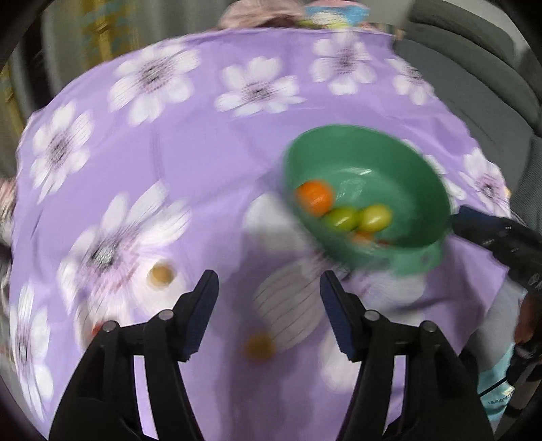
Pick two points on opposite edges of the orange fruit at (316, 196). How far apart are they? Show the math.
Actual span ≈ 4.2 cm
Edges: (304, 183), (328, 210)
Span in pixels = √((328 - 304)² + (210 - 183)²) = 36 px
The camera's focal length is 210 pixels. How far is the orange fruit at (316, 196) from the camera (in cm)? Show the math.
Distance from the camera = focal length · actual span / span in pixels = 210 · 4.2 / 36 = 24.5 cm
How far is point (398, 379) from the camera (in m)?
0.12
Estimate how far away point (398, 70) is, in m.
0.47
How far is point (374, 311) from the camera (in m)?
0.07
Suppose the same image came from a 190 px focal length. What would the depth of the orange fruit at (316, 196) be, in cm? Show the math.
Distance from the camera = focal length · actual span / span in pixels = 190 · 4.2 / 36 = 22.2 cm
